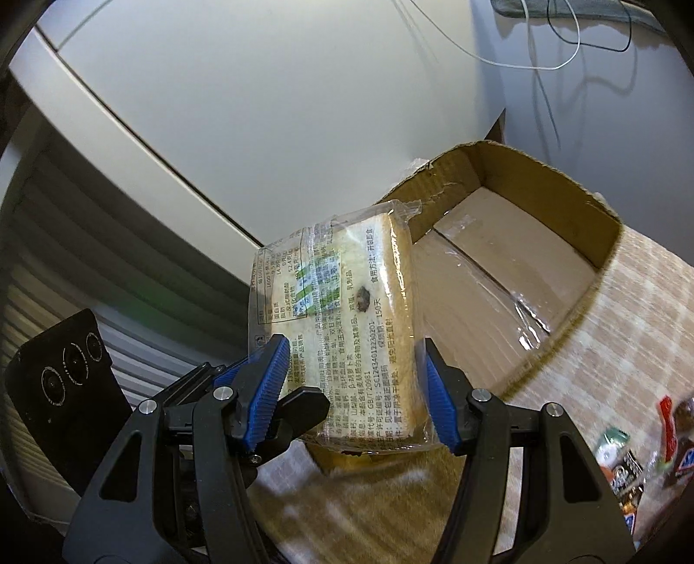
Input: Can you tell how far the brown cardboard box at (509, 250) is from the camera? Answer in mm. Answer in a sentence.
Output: Judging by eye, the brown cardboard box at (509, 250) is 201mm from the camera.
